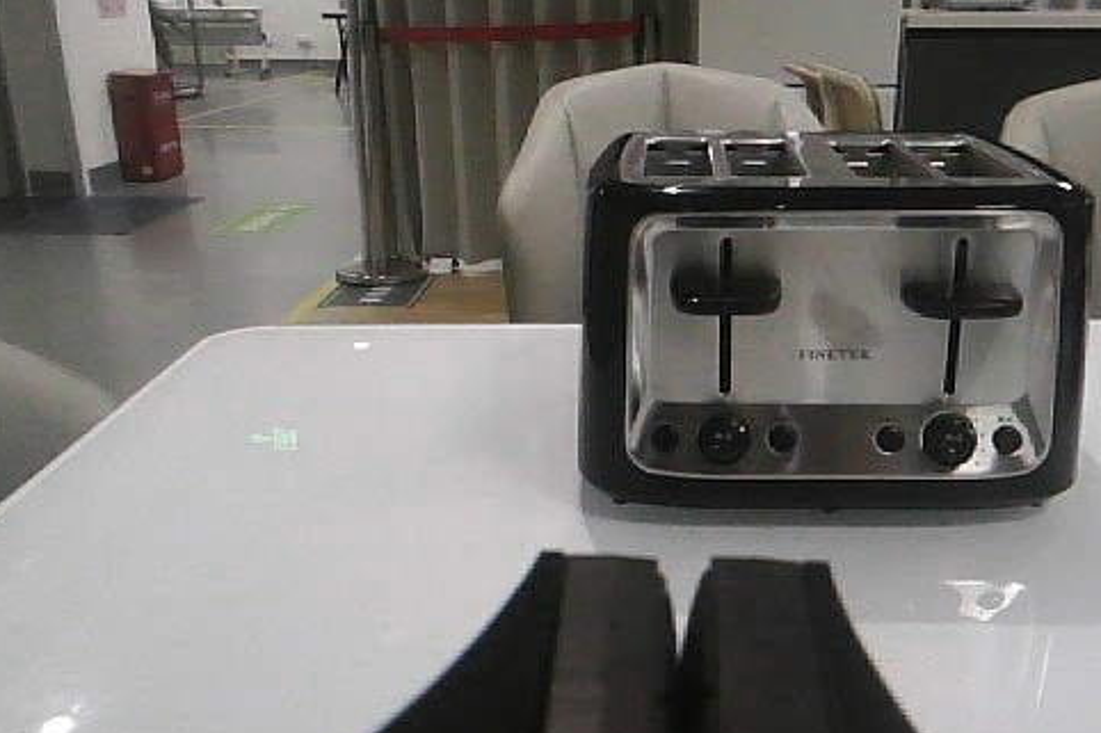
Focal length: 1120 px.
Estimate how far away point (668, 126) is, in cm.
154.8
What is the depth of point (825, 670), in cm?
9.7
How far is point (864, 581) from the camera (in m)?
0.532
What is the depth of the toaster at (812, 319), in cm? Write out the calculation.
Real span ≈ 25.2 cm
Opposite edges: (583, 315), (1085, 324)
Span in pixels = √((1085 − 583)² + (324 − 315)²) = 502 px
Depth = focal length × real span / span in pixels = 1120 × 25.2 / 502 = 56.2 cm
